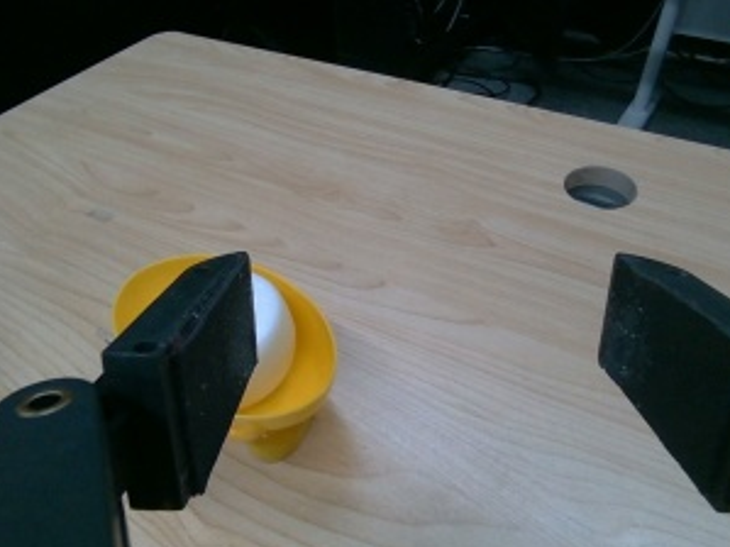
Work out how far the spot at pixel (335, 10) is from the spot at pixel (604, 260). Measure in cm. Tell me briefly.
I get 134.2 centimeters.

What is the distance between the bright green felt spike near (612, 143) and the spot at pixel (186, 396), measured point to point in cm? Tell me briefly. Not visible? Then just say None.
None

Locate the bowl and estimate the distance from the camera (cm). Not visible? Then just say None.
(306, 379), 24.2 centimeters

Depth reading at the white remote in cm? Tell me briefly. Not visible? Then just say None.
None

For the spot at pixel (489, 15) and the spot at pixel (120, 301), how much farther from the camera is the first in cm? Tell me briefly.
It's 146.3 centimeters deeper.

